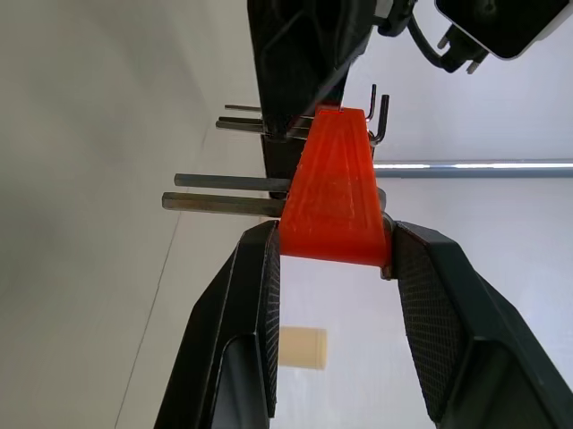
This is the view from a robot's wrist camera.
- Which of the point at <449, 273> and the point at <358, 153> is at the greater distance from the camera?
- The point at <358, 153> is the farther one.
- In three-dimensional space, how far apart are the point at <430, 266> and the point at <438, 267> in inches?
- I get 0.1 inches.
- For the log: distance between the point at <449, 273> and the point at <358, 153> in inches?
- About 2.4 inches, straight-line.
- Let me know the depth of the point at <438, 267>. [inches]
- 2.7 inches from the camera.
- In this picture, how far from the camera is the point at <430, 266> in inches?
- About 2.8 inches.
